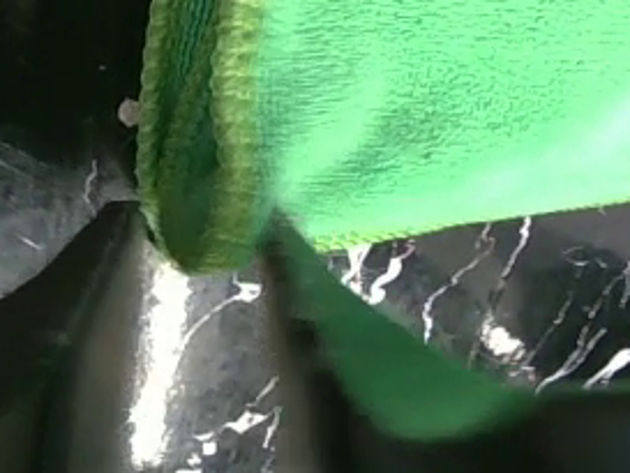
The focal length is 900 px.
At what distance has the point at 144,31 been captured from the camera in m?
0.140

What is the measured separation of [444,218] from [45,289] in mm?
93

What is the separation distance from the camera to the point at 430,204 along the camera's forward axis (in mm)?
168

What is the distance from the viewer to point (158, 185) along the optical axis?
144 millimetres

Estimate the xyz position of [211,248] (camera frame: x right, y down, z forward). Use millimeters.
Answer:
(-17, 2, 143)

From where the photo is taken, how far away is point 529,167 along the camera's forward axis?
0.178 meters

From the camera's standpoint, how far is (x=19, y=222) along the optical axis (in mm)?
150

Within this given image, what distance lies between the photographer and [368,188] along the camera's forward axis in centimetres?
15.4

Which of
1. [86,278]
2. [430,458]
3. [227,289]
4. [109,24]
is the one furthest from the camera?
[227,289]

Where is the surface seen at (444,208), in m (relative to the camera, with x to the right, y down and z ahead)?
(0.024, -0.006, 0.173)

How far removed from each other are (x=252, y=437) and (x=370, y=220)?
95 mm

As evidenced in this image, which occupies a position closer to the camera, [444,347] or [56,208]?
[56,208]

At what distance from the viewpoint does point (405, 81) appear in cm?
14.3

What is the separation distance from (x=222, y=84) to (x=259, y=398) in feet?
0.190

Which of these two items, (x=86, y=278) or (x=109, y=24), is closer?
(x=86, y=278)

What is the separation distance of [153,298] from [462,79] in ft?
0.242

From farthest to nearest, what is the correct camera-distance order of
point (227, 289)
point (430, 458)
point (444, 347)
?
1. point (444, 347)
2. point (227, 289)
3. point (430, 458)

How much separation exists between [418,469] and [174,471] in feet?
0.636

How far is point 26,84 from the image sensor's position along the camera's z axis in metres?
0.134

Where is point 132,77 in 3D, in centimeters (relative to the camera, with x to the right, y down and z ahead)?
(-3.0, -2.6, 14.5)

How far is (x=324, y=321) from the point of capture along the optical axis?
9.8 cm

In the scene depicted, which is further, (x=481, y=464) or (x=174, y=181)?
(x=174, y=181)
